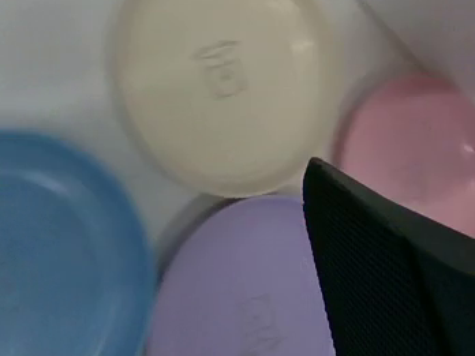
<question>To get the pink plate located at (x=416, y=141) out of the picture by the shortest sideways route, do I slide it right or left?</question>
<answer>Right.</answer>
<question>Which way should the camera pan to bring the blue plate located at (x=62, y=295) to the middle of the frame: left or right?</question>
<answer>Left.</answer>
